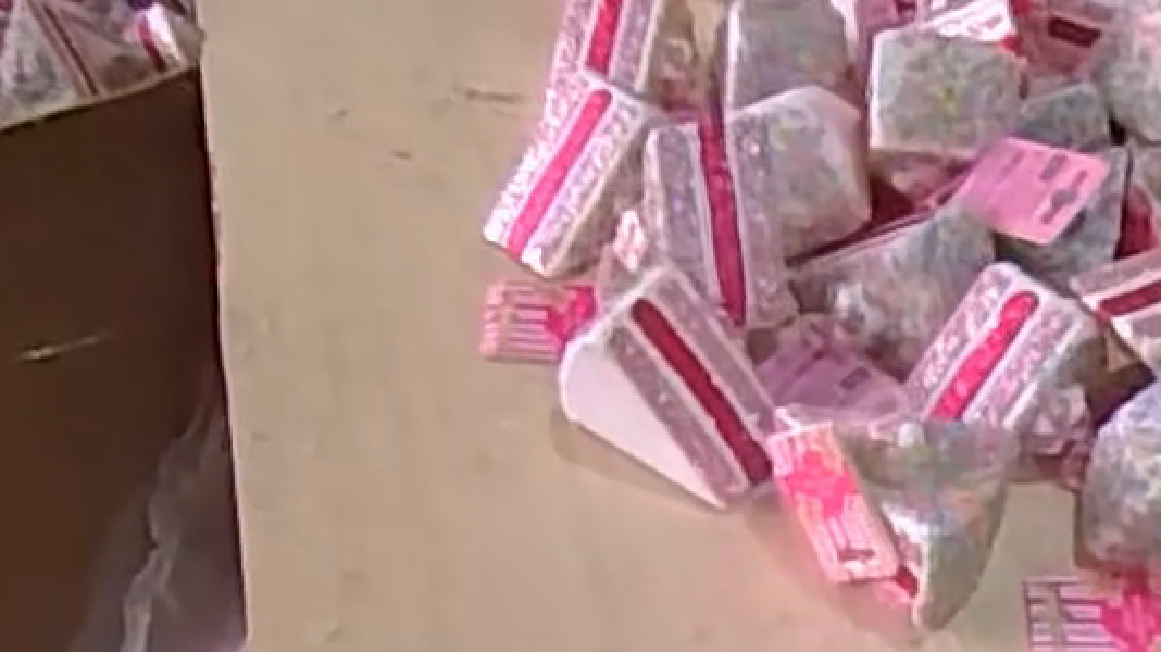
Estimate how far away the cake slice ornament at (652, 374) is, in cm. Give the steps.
Opposite edges: (600, 309), (758, 490)
Actual span ≈ 9.7 cm
Span in pixels = √((758 − 600)² + (490 − 309)²) = 240 px
Focal length ≈ 1570 px
Distance from the camera = focal length × actual span / span in pixels = 1570 × 9.7 / 240 = 63.5 cm
